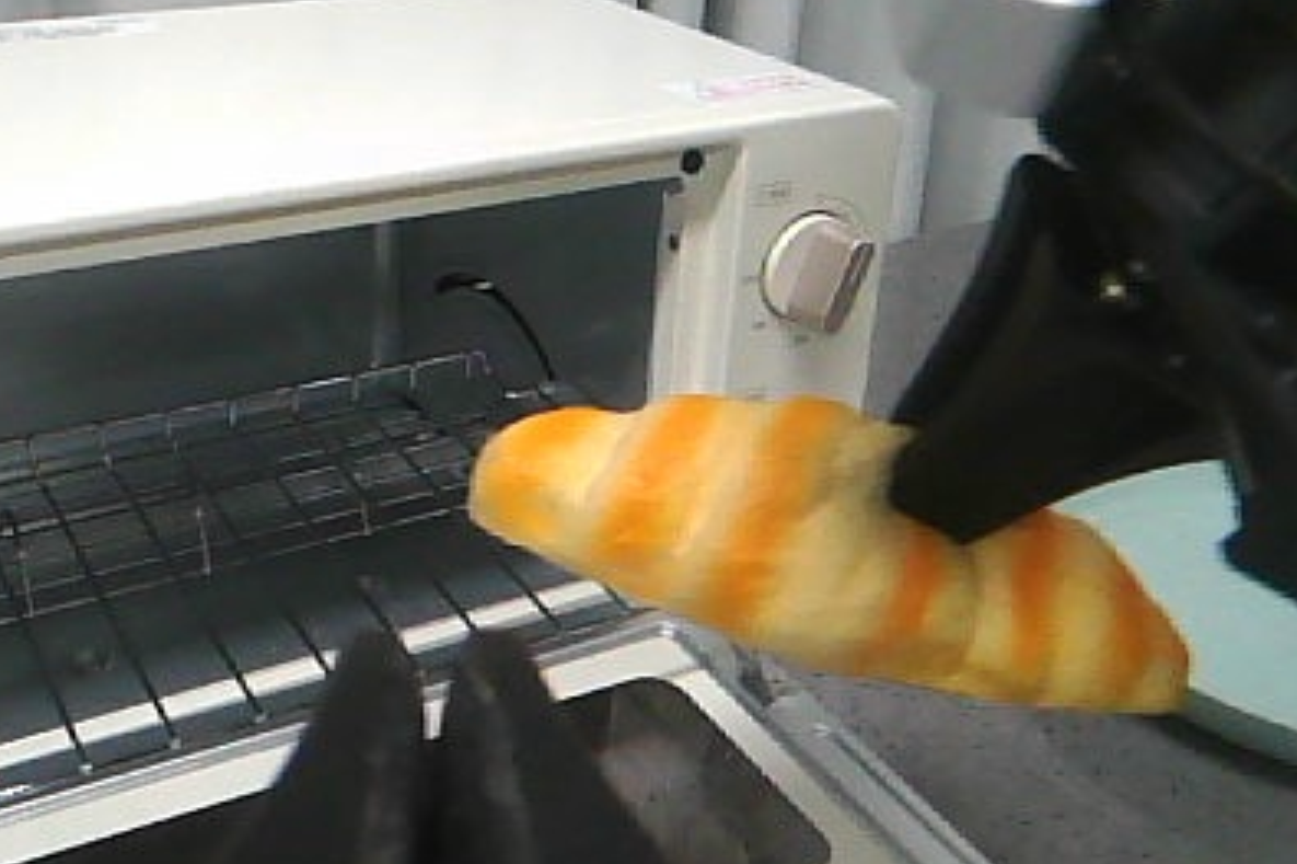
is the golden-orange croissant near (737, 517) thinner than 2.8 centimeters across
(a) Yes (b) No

(b) No

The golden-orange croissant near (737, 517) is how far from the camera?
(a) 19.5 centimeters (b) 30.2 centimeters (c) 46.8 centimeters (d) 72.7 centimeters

(b) 30.2 centimeters

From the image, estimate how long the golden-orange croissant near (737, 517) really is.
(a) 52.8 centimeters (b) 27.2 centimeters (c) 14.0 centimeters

(c) 14.0 centimeters

